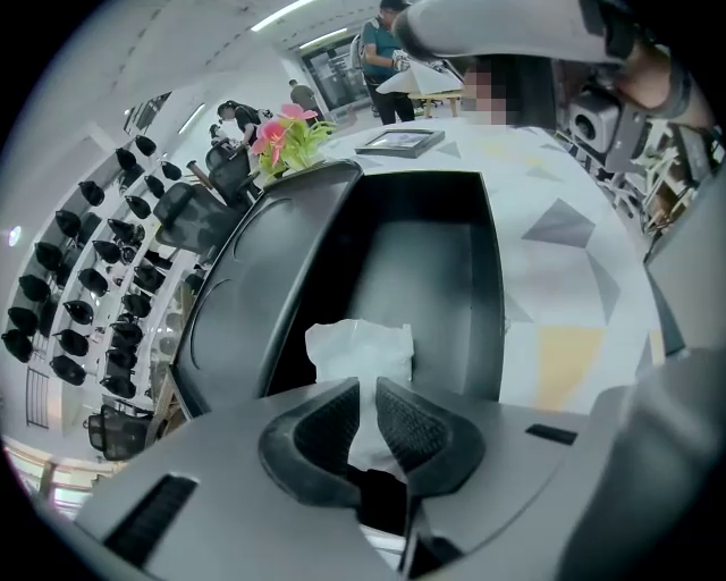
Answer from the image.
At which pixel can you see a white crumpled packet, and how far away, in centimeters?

(x=361, y=344), 10.8 cm

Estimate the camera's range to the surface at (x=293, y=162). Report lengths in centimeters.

18.5 cm

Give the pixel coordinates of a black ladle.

can't see any black ladle

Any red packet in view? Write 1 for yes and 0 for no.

0

